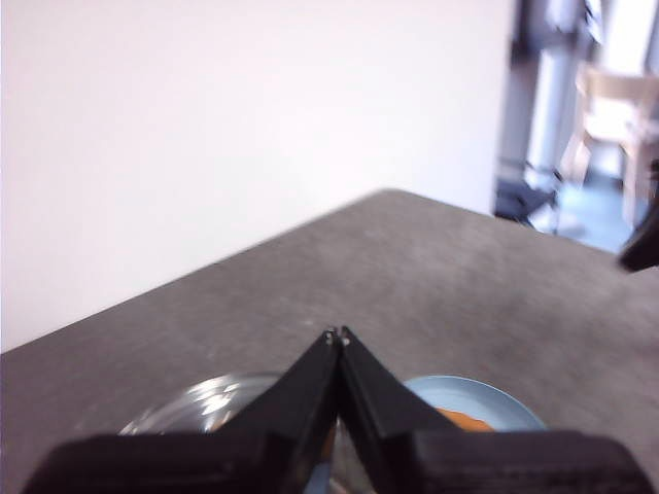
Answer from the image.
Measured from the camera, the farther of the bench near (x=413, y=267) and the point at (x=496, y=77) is the point at (x=496, y=77).
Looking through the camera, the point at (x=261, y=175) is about 93 cm away.
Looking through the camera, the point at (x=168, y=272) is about 85 cm away.
